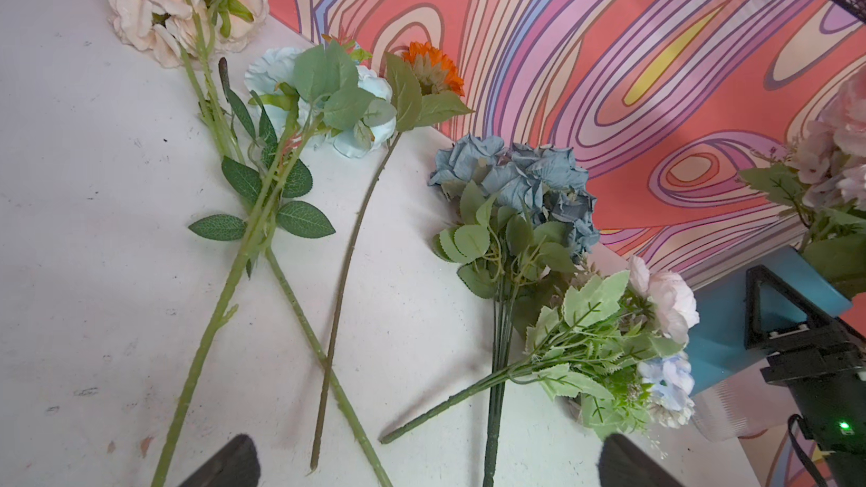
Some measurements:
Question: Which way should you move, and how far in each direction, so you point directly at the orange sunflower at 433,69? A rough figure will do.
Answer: Right 0.01 meters / up 0.08 meters

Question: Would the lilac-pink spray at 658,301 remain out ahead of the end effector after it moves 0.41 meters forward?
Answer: No

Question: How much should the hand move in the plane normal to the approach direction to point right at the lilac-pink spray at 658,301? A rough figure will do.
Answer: Right 0.19 meters / down 0.07 meters

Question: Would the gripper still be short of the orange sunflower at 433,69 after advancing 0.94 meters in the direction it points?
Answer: No

